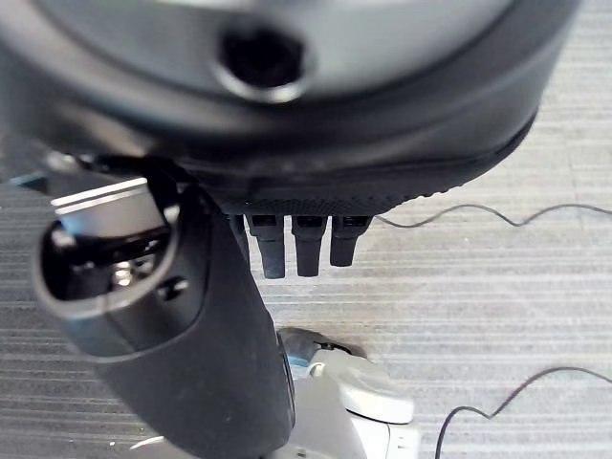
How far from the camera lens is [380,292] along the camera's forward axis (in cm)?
58.7

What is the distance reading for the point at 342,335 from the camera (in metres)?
0.580

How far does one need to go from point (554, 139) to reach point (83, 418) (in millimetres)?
1161

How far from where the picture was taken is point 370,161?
61 millimetres

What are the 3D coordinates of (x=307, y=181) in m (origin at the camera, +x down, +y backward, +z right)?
(-0.014, -0.066, 0.001)

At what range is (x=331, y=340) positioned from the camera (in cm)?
57.3

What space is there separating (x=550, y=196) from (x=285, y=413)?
0.735m

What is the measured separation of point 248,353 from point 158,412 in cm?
2.2

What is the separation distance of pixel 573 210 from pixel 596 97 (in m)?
0.282

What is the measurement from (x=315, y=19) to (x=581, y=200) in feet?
2.662

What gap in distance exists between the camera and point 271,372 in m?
0.088

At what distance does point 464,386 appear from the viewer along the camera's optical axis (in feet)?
1.842

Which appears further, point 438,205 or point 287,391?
point 438,205

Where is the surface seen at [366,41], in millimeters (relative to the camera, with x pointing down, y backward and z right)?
(-28, -40, 9)

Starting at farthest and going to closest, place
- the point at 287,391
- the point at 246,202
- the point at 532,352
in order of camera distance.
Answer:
the point at 532,352 → the point at 287,391 → the point at 246,202

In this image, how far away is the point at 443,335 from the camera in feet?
1.891

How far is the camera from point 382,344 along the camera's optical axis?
574 millimetres

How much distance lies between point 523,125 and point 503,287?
0.638 m

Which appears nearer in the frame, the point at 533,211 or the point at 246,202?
the point at 246,202

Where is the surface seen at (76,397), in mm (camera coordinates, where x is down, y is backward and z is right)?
(326, -598, -473)

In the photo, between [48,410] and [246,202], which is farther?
[48,410]

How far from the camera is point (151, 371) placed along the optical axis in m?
0.054

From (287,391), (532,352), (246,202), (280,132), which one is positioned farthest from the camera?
(532,352)
